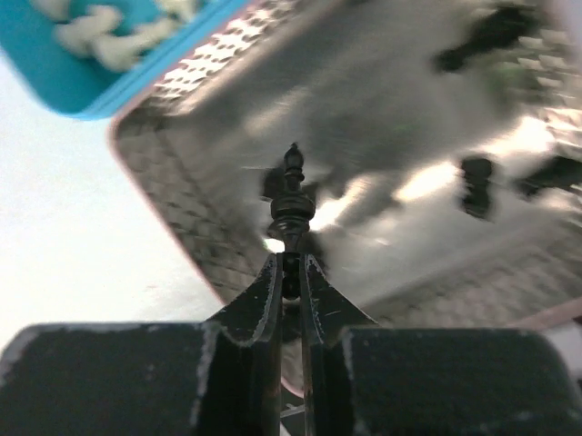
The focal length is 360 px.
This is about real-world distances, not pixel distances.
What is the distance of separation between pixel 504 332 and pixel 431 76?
0.162 metres

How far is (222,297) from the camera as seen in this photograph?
0.176 metres

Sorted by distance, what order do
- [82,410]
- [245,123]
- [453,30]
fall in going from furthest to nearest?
[245,123] > [453,30] > [82,410]

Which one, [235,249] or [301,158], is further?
[235,249]

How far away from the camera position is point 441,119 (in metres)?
0.173

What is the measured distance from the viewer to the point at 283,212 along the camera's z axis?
0.151 metres

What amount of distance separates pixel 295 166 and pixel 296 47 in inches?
2.37

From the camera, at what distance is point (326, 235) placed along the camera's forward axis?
0.671ft

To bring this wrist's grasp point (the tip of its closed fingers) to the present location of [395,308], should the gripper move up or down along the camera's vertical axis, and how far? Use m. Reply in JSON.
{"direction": "down", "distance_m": 0.036}

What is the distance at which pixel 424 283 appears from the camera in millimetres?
204

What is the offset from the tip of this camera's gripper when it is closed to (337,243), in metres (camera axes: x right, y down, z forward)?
(0.026, -0.003, 0.056)

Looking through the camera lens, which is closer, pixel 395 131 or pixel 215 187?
pixel 395 131

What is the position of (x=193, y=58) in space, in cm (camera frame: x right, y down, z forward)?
(-4.3, -6.8, 14.9)

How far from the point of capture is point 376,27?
6.46 inches

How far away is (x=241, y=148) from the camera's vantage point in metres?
0.195

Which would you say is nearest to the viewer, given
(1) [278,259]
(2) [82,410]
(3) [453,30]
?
(2) [82,410]

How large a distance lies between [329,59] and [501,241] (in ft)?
0.426

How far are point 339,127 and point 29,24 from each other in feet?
0.501

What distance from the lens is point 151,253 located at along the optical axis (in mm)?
234

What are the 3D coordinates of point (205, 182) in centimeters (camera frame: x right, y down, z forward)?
(-5.1, -2.2, 20.5)

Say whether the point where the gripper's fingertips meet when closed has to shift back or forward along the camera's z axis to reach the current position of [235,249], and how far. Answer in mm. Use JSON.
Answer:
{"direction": "forward", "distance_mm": 61}

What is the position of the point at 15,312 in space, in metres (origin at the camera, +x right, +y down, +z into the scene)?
(-0.220, 0.073, 0.277)

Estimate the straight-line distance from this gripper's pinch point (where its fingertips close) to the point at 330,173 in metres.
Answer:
0.063

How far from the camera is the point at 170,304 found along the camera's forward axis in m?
0.246

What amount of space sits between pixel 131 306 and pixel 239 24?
20.3 centimetres

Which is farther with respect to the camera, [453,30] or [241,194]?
[241,194]

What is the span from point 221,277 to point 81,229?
4.73 inches
